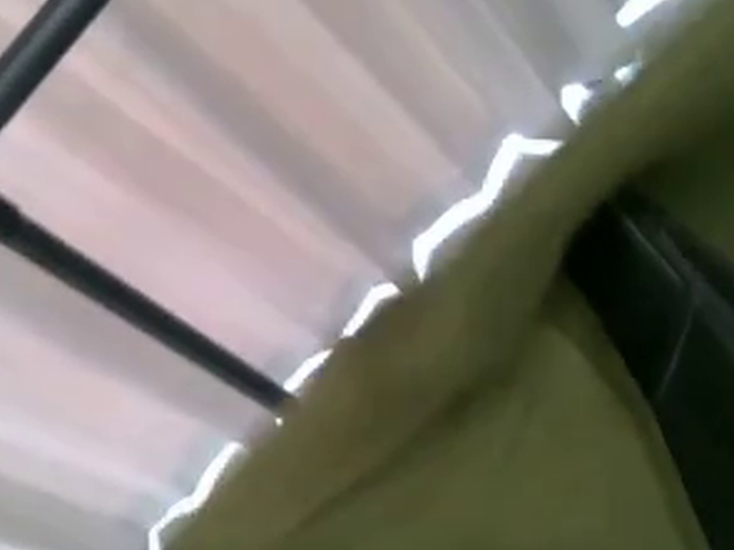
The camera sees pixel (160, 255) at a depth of 1.29 meters.
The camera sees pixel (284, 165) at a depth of 1.30 meters.
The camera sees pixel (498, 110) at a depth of 1.53 meters.
